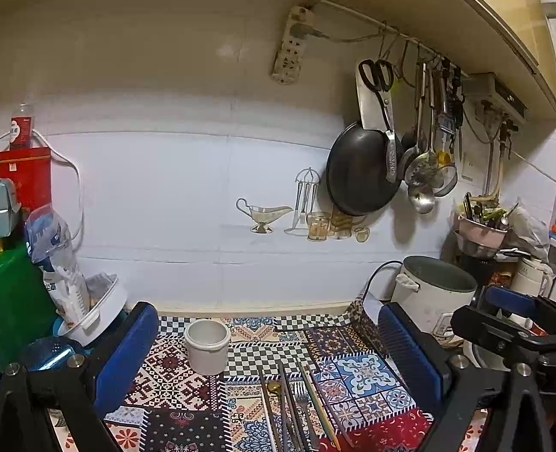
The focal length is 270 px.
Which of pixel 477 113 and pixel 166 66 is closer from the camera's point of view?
pixel 166 66

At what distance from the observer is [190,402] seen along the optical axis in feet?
1.285

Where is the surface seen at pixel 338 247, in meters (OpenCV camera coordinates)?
(0.161, 0.058, 0.698)

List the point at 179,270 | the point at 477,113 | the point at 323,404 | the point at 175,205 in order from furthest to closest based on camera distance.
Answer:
1. the point at 477,113
2. the point at 179,270
3. the point at 175,205
4. the point at 323,404

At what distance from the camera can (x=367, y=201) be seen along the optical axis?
61.2cm

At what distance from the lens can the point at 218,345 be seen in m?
0.448

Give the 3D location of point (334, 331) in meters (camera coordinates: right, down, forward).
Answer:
(0.157, 0.290, 0.680)

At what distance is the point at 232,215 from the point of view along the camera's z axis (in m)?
0.593

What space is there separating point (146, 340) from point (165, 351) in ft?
1.693

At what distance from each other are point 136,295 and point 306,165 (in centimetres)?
52.6

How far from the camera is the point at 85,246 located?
50.8 centimetres

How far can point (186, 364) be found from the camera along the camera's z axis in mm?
485

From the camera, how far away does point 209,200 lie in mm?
568

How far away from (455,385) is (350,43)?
0.712m

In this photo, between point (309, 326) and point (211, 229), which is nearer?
point (211, 229)

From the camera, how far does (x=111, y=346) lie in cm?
7.2

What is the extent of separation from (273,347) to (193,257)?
0.947 ft

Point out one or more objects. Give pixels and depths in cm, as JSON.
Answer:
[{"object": "empty white cup", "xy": [208, 346], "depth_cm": 44.1}, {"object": "patterned patchwork cloth", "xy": [190, 447], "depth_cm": 29.6}]
